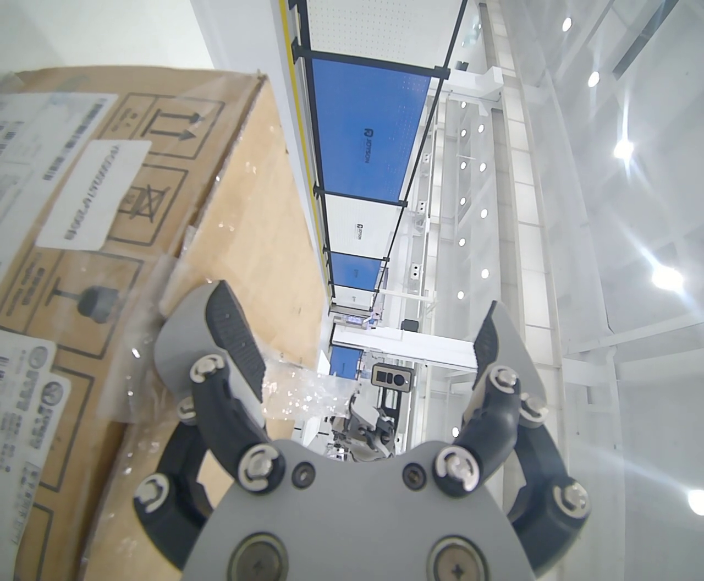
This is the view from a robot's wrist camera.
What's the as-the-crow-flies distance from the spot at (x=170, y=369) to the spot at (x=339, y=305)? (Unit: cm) Around 610 cm
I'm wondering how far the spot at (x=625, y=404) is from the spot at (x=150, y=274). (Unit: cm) Around 508 cm
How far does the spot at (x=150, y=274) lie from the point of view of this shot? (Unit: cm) Around 8 cm
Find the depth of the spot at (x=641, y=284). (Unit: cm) Around 319 cm
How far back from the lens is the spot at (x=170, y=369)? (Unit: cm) Around 8 cm
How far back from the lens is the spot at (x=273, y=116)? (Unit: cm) Around 13 cm
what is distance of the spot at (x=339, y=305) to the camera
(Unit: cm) Around 616 cm
